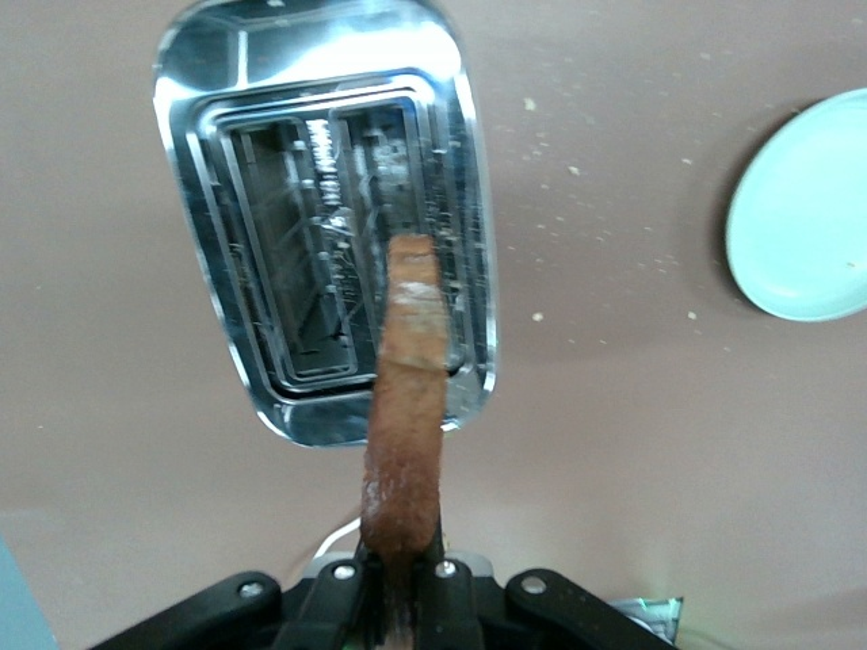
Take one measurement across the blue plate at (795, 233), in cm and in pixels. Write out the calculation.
Real size ~ 18.4 cm
Opposite edges: (796, 117), (796, 320)
Size in the image = 320 - 117 = 203 px
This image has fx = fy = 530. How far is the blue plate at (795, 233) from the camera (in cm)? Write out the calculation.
Distance from the camera = focal length * real size / size in the image = 530 * 18.4 / 203 = 48.0 cm
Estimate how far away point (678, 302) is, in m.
0.497
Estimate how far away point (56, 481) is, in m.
0.533
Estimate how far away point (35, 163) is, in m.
0.412
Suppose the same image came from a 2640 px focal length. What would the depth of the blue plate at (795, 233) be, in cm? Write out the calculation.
Distance from the camera = focal length * real size / size in the image = 2640 * 18.4 / 203 = 239.3 cm
